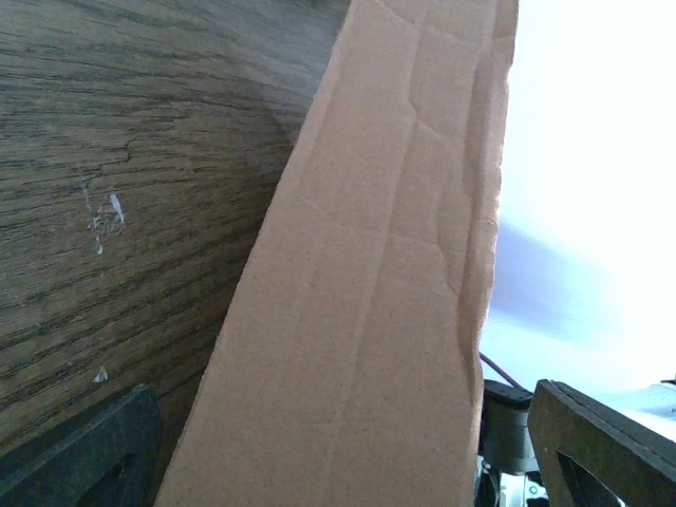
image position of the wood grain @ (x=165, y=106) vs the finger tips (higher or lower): higher
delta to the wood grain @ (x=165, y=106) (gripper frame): 76 mm left, then 56 mm up, then 115 mm forward
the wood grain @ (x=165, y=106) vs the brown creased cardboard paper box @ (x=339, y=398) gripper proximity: brown creased cardboard paper box
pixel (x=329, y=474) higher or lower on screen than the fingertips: lower
